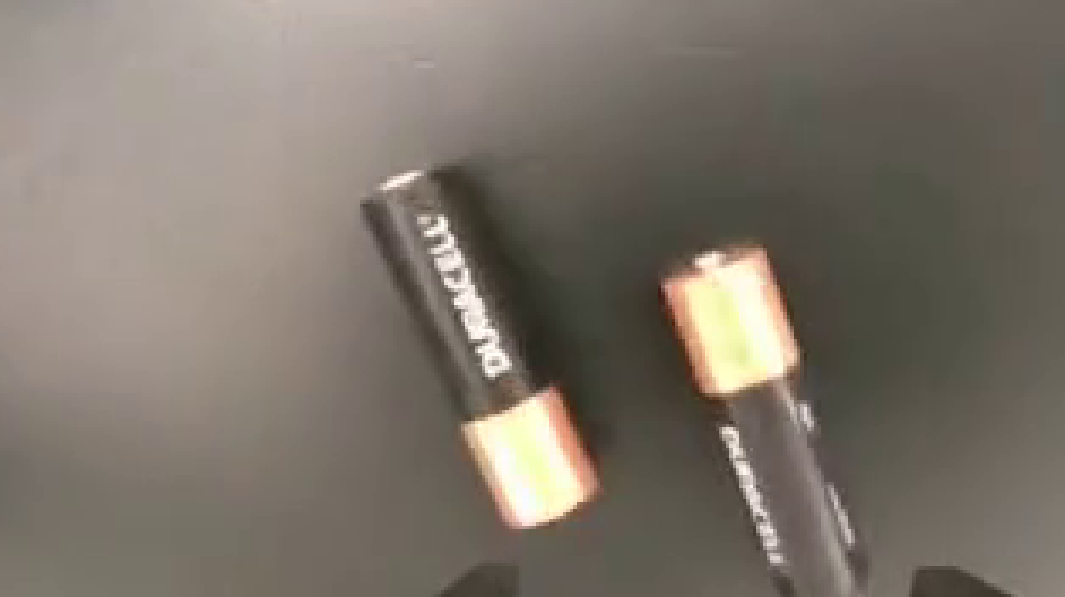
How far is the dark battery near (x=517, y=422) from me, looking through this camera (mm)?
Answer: 161
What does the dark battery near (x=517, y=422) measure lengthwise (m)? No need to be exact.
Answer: 0.05
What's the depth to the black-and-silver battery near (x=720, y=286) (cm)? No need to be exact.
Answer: 15
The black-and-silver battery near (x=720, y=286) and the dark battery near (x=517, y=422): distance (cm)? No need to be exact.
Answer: 4
